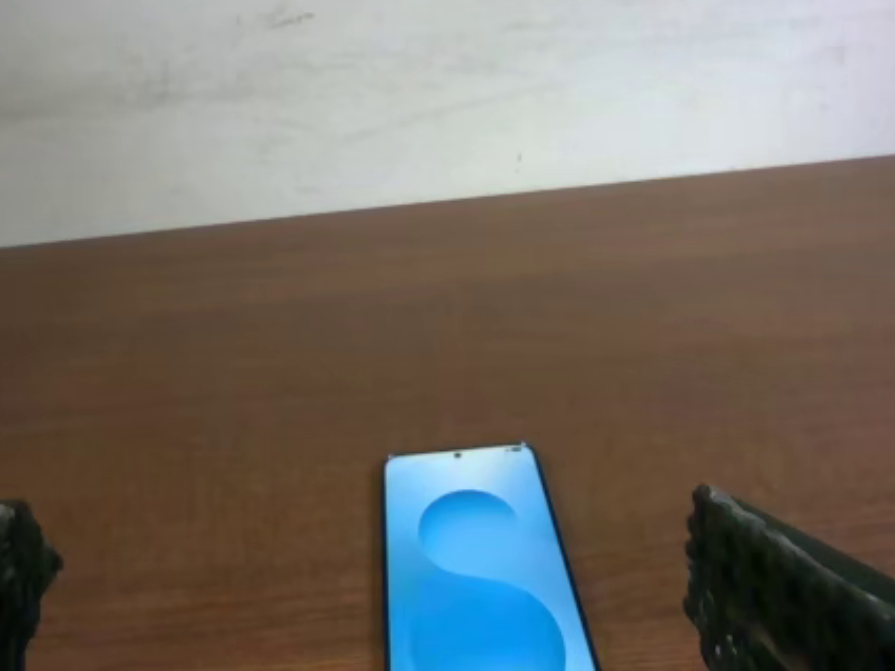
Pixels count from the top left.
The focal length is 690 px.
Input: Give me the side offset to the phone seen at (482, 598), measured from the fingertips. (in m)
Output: It's 0.043 meters to the right.
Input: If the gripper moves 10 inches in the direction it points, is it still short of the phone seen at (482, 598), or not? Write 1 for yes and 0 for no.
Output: 0
